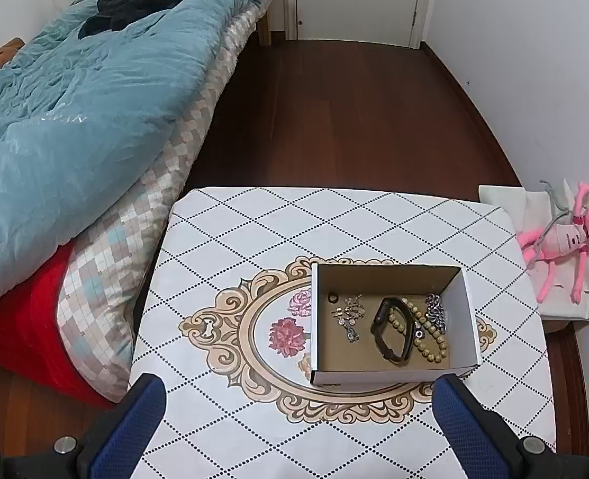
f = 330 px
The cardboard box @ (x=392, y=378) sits 30.5 centimeters from the camera.
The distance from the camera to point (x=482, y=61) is 119.3 centimeters.
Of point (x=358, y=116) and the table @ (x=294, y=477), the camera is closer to the table @ (x=294, y=477).
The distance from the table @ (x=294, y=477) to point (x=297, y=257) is 27.6 centimeters.
